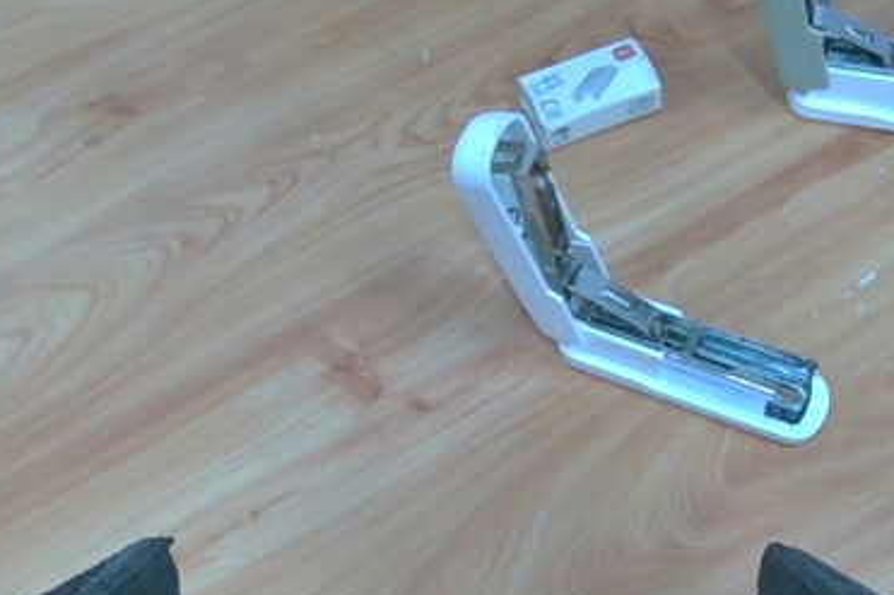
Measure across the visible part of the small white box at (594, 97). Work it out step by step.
Real span ≈ 3.3 cm
Edges: (579, 57), (606, 129)
Span in pixels = √((606 - 579)² + (129 - 57)²) = 77 px
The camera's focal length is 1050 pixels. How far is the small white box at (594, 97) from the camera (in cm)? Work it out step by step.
Depth = focal length × real span / span in pixels = 1050 × 3.3 / 77 = 45.0 cm
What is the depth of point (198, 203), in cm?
45.5
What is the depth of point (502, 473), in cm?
40.0
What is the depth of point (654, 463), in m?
0.397
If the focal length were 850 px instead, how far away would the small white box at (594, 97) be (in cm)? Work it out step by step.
Depth = focal length × real span / span in pixels = 850 × 3.3 / 77 = 36.4 cm
